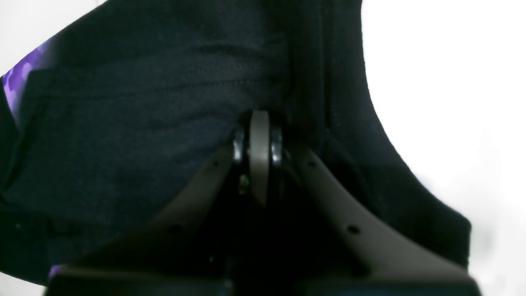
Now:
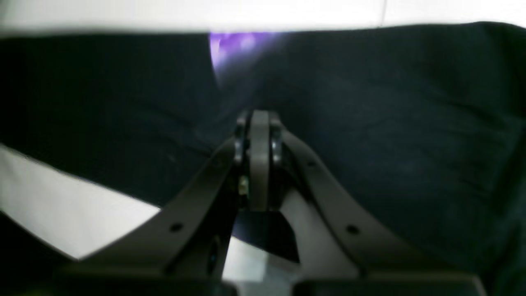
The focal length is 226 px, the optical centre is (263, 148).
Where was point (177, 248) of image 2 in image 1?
on the gripper
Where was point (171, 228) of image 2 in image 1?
on the gripper
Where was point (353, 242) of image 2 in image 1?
on the gripper
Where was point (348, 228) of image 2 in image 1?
on the gripper
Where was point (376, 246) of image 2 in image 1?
on the gripper
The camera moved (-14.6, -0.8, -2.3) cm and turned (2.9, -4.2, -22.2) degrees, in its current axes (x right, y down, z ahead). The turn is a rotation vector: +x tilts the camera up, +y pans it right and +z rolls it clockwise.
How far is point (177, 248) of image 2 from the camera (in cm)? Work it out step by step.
Match in image 1: it moves with the camera, so can't triangulate
Estimated depth ≈ 5.1 cm
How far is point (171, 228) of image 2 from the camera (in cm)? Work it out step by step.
Match in image 1: it moves with the camera, so can't triangulate
Estimated depth ≈ 5.8 cm
